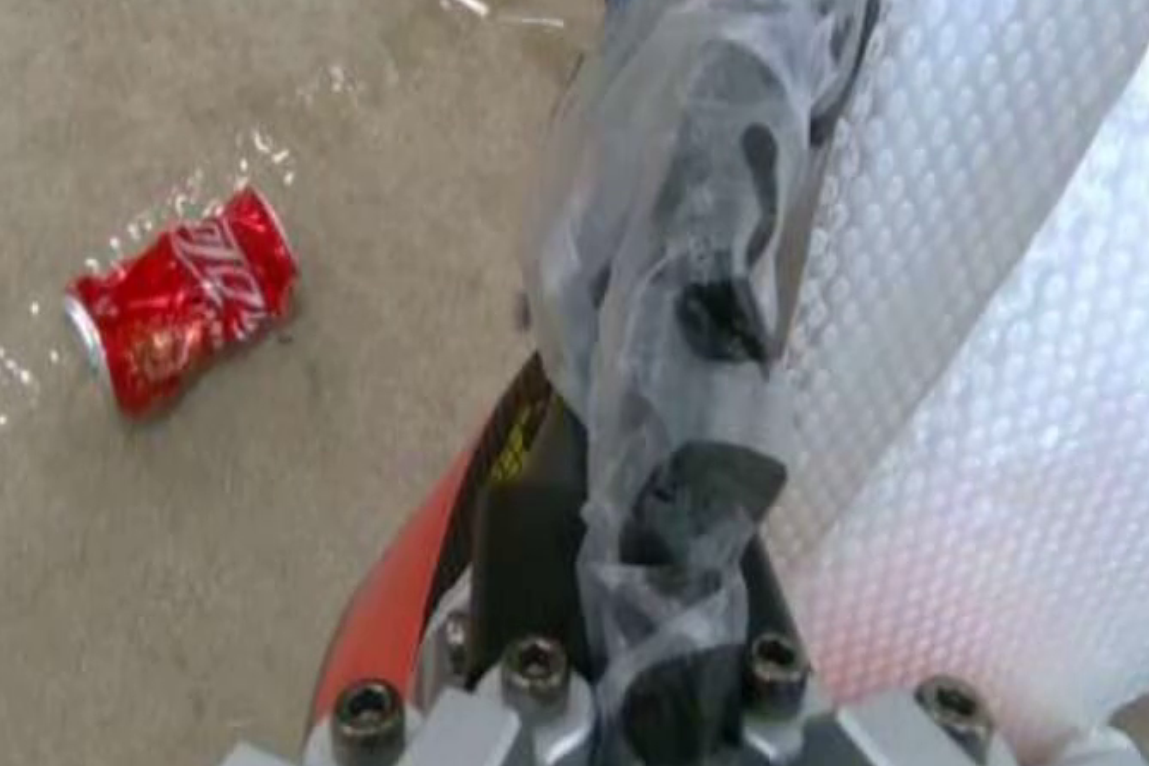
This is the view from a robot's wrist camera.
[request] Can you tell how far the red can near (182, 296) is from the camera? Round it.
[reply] approx. 0.49 m
